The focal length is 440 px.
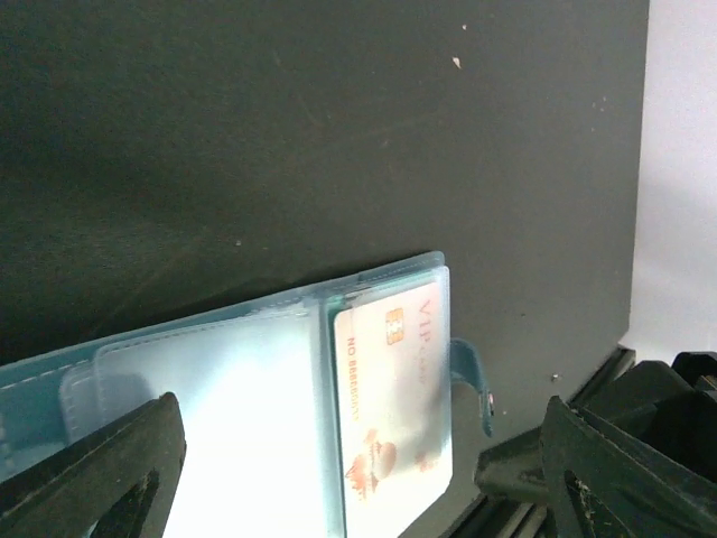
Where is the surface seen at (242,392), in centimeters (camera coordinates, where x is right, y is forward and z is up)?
(-3.0, 11.3, -3.1)

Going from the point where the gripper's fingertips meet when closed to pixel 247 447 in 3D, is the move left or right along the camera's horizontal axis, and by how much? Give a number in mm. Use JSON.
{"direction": "left", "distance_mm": 30}

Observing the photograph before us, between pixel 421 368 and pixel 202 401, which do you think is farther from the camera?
pixel 421 368

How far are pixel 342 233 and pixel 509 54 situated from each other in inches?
6.37

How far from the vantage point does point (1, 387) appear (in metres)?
0.079

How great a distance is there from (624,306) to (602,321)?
4.94 inches

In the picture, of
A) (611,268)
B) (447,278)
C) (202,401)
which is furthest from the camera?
(611,268)

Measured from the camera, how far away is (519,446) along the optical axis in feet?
0.494

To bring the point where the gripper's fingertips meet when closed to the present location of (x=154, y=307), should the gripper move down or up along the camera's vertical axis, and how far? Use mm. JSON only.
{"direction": "up", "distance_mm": 25}

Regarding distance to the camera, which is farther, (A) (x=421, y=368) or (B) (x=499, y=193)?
(B) (x=499, y=193)

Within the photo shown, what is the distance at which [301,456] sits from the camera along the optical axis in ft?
0.403

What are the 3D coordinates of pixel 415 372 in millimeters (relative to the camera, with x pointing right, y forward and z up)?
(20, 158, -36)

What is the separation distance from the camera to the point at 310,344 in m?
0.125

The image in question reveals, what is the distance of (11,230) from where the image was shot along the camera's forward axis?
0.078 m

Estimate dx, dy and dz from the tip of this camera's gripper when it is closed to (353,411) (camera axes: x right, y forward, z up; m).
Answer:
(-0.002, 0.037, -0.009)

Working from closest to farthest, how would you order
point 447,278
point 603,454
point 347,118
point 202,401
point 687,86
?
1. point 603,454
2. point 202,401
3. point 347,118
4. point 447,278
5. point 687,86

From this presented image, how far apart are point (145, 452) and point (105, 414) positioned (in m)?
0.021

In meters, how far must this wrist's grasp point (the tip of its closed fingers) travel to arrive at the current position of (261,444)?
0.036

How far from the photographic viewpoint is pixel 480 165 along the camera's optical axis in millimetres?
217

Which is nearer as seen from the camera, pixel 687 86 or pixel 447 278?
pixel 447 278

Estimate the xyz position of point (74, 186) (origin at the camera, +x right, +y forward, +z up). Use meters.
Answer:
(-0.056, 0.085, 0.017)

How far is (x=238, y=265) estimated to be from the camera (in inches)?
4.55

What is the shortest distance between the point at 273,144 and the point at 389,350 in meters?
0.074

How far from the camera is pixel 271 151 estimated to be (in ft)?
0.397

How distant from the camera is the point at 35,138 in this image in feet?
0.263

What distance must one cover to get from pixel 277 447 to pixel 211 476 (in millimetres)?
18

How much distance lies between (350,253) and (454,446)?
128 millimetres
